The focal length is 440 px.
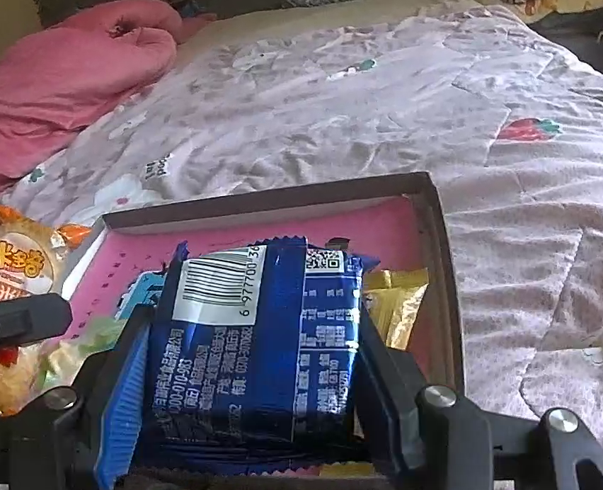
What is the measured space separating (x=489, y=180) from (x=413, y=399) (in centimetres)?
29.5

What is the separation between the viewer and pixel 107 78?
2.623 ft

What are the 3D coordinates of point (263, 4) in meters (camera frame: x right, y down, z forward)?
(-0.156, -1.117, 1.806)

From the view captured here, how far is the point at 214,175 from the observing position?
1.552ft

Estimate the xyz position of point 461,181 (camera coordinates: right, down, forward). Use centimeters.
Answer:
(13.5, -5.0, 34.5)

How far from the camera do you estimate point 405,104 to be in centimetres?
53.5

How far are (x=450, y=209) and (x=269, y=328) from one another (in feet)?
0.86

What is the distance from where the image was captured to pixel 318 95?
2.050 feet

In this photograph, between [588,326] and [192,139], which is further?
[192,139]

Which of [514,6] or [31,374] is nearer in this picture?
[31,374]

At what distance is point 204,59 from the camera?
947 mm

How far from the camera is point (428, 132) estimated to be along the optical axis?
44.7 cm

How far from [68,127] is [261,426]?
859 millimetres

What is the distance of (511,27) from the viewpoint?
755 millimetres

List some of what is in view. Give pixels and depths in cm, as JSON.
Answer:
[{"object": "blue packet", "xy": [256, 335], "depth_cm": 10.2}, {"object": "box", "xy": [434, 216], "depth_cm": 29.1}, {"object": "pink duvet", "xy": [30, 101], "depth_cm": 67.3}]

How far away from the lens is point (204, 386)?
9.4cm

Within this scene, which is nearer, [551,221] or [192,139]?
[551,221]

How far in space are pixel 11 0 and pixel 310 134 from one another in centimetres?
268.7
